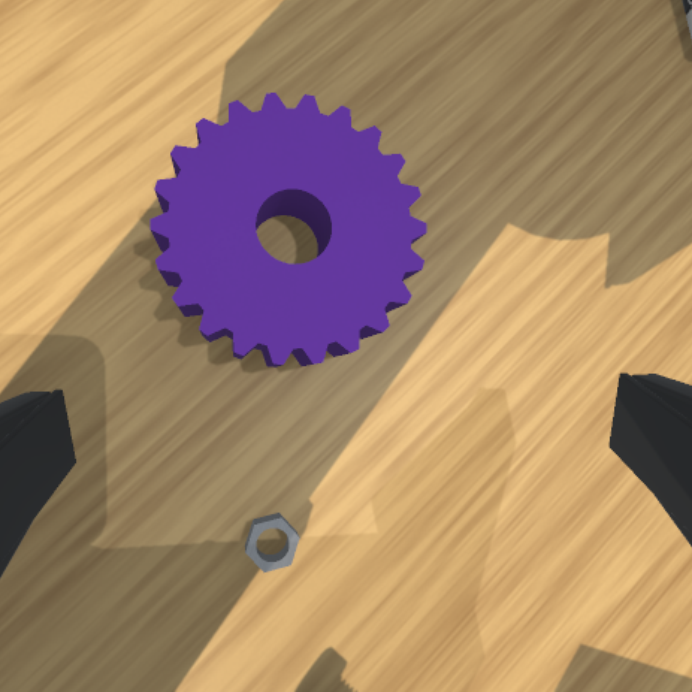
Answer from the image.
lateral/vertical alignment correction for the point at <163, 217>
[A] right 3.2 centimetres, up 3.2 centimetres
[B] left 3.2 centimetres, down 3.2 centimetres
[C] right 3.2 centimetres, down 3.2 centimetres
[D] left 3.2 centimetres, up 3.2 centimetres
D

If the end effector should aim straight at the point at <597, 135>, what in-plane move is needed?
[A] left 6.5 centimetres, up 4.6 centimetres
[B] right 6.5 centimetres, down 4.6 centimetres
[C] left 6.5 centimetres, down 4.6 centimetres
[D] right 6.5 centimetres, up 4.6 centimetres
D

In the wrist camera's image, what's the vertical gap between the nut at <280, 556> and the gripper's pointing direction?
[A] up 3.5 centimetres
[B] down 3.5 centimetres
B

